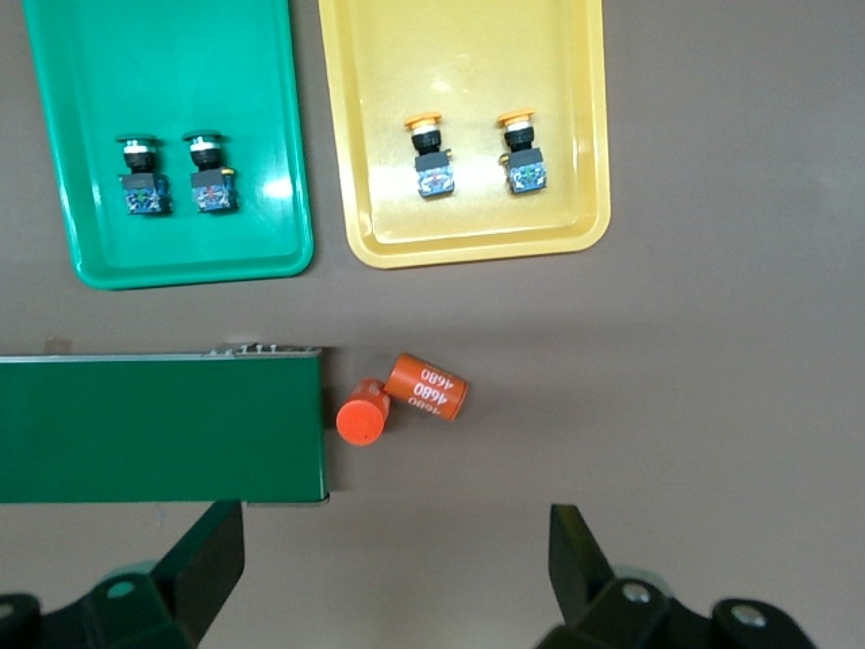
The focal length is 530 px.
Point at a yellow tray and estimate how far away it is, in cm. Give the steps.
Pixel: (466, 60)
Edge pixels: (335, 134), (605, 123)
Span in pixels = √((605 - 335)² + (134 - 123)²) = 270 px
True span ≈ 26.9 cm
Distance = focal length × true span / span in pixels = 530 × 26.9 / 270 = 52.8 cm
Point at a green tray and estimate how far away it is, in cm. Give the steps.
Pixel: (166, 68)
Edge pixels: (53, 148), (298, 123)
Span in pixels = √((298 - 53)² + (148 - 123)²) = 246 px
True span ≈ 25.0 cm
Distance = focal length × true span / span in pixels = 530 × 25.0 / 246 = 53.9 cm
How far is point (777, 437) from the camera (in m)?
0.580
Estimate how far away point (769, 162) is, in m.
0.535
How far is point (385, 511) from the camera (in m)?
0.600
